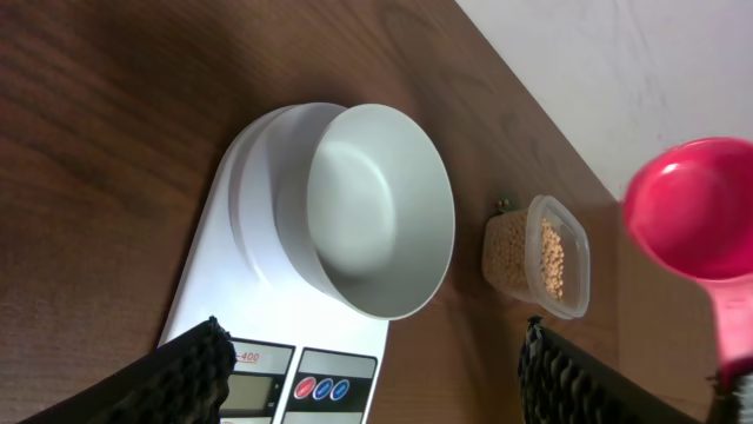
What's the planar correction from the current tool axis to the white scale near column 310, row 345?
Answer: Shift 4.3 cm to the left and 10.8 cm down.
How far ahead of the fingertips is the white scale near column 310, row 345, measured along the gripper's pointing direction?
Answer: Estimated 10.7 cm.
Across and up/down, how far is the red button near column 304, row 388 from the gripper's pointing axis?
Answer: In the gripper's own frame, pointing the fingers straight at the red button near column 304, row 388 calls for a shift of 4.6 cm to the left and 13.0 cm down.
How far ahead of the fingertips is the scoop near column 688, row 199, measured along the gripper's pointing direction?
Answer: Estimated 9.9 cm.
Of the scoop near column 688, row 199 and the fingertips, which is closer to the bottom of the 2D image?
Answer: The fingertips are nearer the bottom of the 2D image than the scoop near column 688, row 199.
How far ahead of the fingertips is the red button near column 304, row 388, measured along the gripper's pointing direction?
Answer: Estimated 9.4 cm.
